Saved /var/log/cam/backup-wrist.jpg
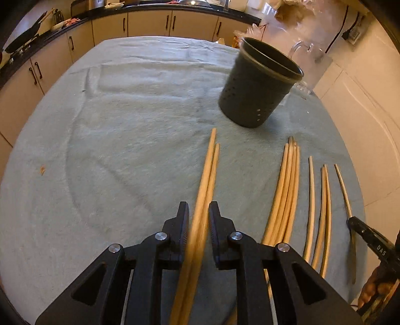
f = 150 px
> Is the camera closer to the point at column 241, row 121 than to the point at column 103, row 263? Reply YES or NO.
NO
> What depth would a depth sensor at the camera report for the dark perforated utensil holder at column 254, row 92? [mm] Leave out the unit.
145
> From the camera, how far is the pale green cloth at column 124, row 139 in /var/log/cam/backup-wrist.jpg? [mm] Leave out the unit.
147
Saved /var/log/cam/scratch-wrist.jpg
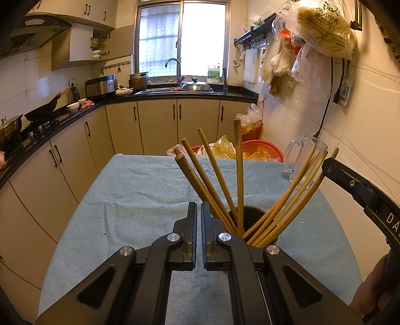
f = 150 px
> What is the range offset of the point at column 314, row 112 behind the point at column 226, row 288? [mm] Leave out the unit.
333
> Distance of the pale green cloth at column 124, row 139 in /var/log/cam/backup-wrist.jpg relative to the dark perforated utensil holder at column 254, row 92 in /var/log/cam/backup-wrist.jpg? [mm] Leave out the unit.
148
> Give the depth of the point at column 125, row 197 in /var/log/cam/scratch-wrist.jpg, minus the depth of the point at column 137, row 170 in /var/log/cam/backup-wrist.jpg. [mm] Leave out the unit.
200
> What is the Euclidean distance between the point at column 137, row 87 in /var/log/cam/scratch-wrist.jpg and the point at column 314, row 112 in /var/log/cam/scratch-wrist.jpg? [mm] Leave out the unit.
1595
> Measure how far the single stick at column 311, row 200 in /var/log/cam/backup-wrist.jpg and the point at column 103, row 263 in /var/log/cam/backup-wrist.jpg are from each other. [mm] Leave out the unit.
219
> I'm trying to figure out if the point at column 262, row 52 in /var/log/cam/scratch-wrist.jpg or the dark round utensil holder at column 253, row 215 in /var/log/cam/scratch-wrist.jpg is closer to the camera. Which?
dark round utensil holder at column 253, row 215 in /var/log/cam/scratch-wrist.jpg
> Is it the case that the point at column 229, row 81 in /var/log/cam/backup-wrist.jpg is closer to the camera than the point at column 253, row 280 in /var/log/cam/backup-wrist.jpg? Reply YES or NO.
NO
